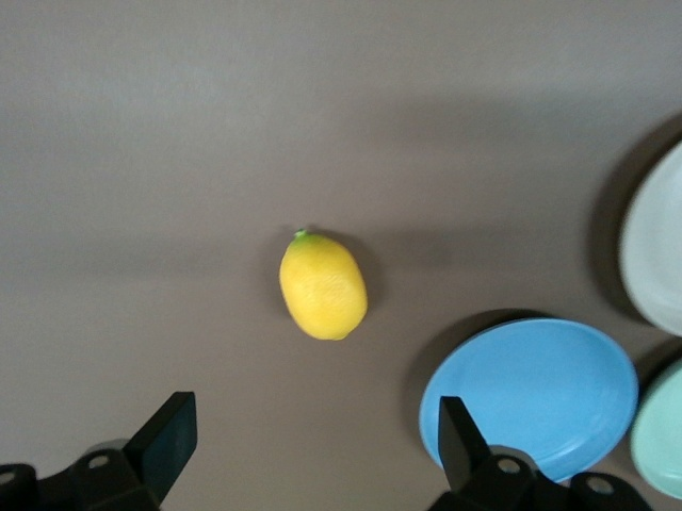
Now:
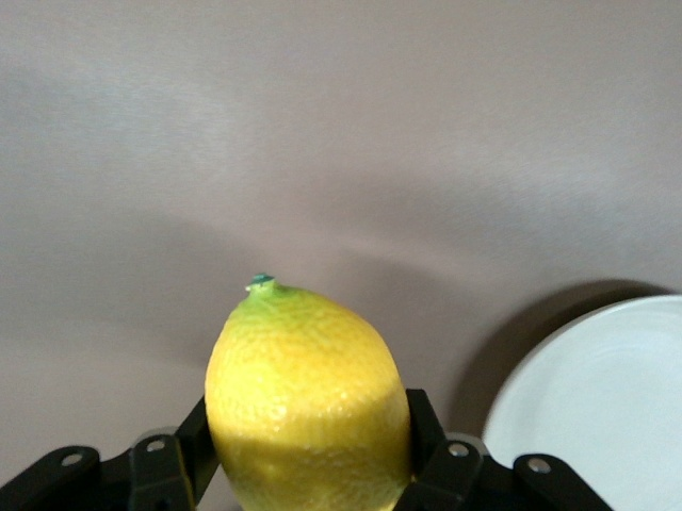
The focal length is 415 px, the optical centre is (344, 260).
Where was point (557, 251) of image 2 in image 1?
[666, 87]
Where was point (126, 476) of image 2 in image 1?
on the gripper
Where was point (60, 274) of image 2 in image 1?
[303, 185]
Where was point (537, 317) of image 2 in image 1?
[653, 145]
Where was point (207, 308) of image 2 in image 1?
[405, 189]
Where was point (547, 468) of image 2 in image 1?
on the gripper
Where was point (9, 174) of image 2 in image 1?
[262, 122]
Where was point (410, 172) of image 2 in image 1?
[542, 53]
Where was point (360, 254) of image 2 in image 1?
[511, 125]
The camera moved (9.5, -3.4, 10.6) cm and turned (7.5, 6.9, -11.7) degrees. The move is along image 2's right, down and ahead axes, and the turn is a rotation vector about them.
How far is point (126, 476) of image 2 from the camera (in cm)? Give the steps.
Match in image 1: it moves with the camera, so can't triangulate
Estimated depth ~ 10.8 cm
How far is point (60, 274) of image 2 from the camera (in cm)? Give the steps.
Match in image 1: (303, 185)
Lens distortion: small
Corrected for the turn = (303, 185) rotated by (-7.5, -6.9, 11.7) degrees = (264, 227)
Parallax in x = 264 - 60 = 204 px
Pixels from centre = 264 - 344 = -80 px
Depth = (focal length * move right - pixels from centre * move ahead) / parallax = (415 * 9.5 - (-80) * 10.6) / 204 = (3942.5 - (-848)) / 204 = 4790.5 / 204 = 23.5 cm
